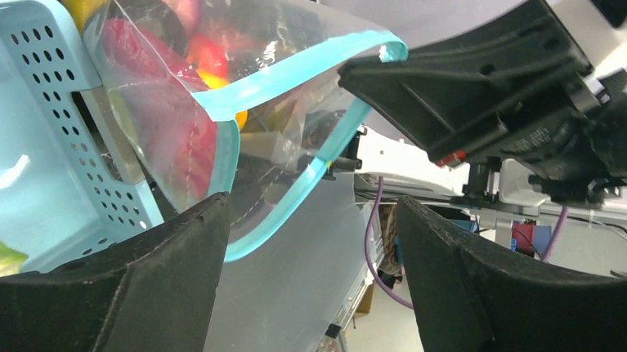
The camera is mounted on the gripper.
left/right shift for the light-blue basket at (55, 207): 8.8 inches left.
